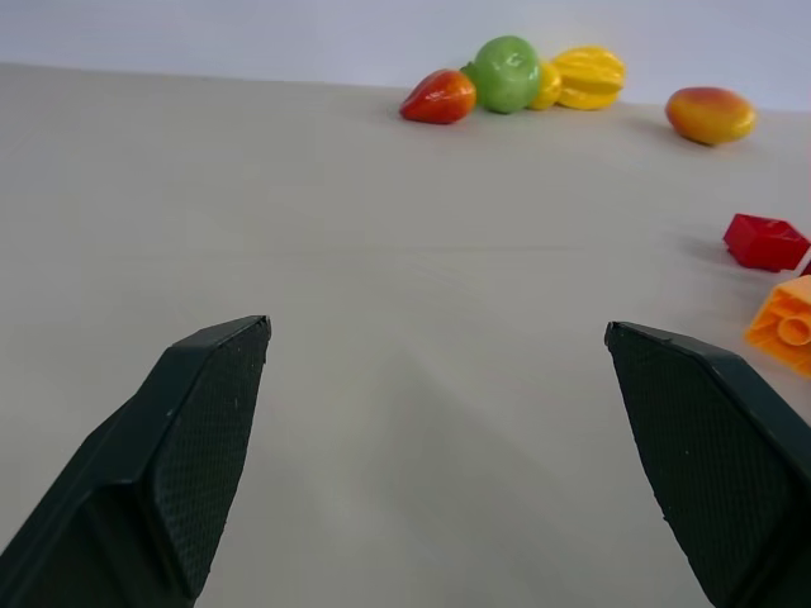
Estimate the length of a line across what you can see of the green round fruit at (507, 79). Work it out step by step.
Physical span: about 8.1 cm
Edge pixels: (491, 41), (520, 110)
Apparent span = sqrt((520 - 491)^2 + (110 - 41)^2) = 75 px
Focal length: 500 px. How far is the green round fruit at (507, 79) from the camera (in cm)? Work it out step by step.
Distance from the camera = focal length * physical span / apparent span = 500 * 8.1 / 75 = 54.0 cm
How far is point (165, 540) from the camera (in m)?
0.060
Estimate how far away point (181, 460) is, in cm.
6.3
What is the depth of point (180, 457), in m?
0.063
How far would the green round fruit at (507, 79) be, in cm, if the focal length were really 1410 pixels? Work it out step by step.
Distance from the camera = focal length * physical span / apparent span = 1410 * 8.1 / 75 = 152.3 cm
